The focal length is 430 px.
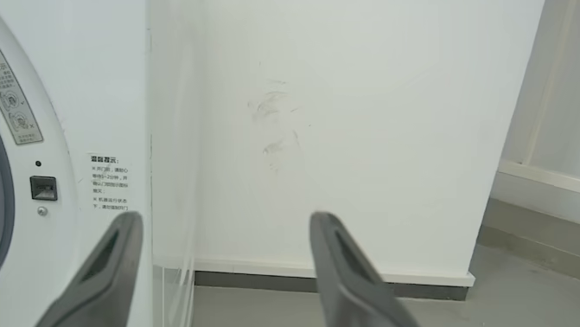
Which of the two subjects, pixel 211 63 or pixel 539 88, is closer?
pixel 211 63

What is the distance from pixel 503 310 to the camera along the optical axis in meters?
1.131

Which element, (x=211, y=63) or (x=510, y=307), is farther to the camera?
(x=510, y=307)

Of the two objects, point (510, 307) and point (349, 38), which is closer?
point (349, 38)

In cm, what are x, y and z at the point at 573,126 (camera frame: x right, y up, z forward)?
(91.8, 11.6, 155.3)

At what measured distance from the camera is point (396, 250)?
1.089 m

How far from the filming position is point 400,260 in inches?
43.26

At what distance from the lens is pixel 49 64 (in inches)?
11.96

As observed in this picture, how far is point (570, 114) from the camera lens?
5.095ft

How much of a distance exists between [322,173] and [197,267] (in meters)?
0.390

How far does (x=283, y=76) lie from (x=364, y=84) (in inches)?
6.92

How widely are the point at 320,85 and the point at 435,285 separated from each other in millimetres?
581

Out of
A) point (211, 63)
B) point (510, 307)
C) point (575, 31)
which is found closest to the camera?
point (211, 63)

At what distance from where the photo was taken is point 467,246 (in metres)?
1.099

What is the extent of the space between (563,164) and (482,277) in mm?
575

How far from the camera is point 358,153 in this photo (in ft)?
3.338

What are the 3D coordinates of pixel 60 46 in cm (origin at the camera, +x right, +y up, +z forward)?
(-17.1, 8.8, 30.1)

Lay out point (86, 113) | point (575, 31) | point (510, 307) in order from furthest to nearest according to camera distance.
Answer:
point (575, 31), point (510, 307), point (86, 113)

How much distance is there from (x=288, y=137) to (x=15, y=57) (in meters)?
0.712

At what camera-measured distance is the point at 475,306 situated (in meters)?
1.137

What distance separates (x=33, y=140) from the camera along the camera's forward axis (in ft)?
1.106

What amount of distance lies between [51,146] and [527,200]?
67.95 inches

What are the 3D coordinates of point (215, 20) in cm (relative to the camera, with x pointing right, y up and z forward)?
(-16.0, 30.3, 91.5)
